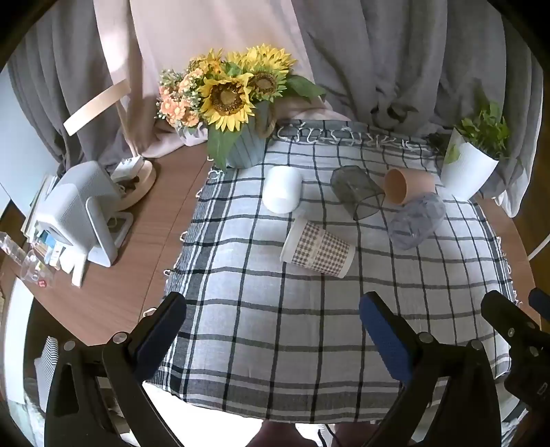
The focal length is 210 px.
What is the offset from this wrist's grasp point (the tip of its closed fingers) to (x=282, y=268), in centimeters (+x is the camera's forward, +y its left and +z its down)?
(19.1, -1.5, 1.8)

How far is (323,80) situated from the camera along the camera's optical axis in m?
0.44

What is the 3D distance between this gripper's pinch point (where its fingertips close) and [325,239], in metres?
0.16

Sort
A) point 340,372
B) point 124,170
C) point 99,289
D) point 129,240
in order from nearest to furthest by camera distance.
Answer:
1. point 340,372
2. point 99,289
3. point 129,240
4. point 124,170

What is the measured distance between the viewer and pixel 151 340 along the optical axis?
0.215ft

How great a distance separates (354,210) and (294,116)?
1.036 ft

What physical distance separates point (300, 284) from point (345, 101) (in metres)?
0.50

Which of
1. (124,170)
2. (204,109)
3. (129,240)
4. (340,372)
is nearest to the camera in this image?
(340,372)

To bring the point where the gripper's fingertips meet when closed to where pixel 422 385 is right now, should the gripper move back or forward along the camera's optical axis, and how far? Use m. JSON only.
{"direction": "back", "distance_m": 0.089}

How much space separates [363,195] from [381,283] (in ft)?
0.48

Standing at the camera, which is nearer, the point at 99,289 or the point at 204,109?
the point at 204,109

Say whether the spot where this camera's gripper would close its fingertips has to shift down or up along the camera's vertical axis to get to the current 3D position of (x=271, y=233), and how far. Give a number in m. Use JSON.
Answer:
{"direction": "up", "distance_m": 0.034}

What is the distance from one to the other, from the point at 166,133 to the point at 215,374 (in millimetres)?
668

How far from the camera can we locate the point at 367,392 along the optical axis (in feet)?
0.65

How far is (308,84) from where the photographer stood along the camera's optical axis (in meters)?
0.38

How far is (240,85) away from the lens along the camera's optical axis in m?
0.25

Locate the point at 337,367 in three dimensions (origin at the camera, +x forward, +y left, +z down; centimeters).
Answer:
(22.8, -8.6, 17.7)

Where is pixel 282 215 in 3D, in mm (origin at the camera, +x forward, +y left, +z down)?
(379, -18, -32)

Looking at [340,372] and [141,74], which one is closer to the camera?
[340,372]

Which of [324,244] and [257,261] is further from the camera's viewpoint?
[257,261]

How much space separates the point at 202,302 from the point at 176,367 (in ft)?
0.37

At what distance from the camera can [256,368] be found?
238mm

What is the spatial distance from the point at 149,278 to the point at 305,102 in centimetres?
54.1

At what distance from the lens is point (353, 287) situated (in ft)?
0.96

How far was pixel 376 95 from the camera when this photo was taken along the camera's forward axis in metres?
0.39

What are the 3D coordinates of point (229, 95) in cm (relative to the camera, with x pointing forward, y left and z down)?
(26.9, 6.6, -21.2)

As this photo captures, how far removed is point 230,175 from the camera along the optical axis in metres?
0.46
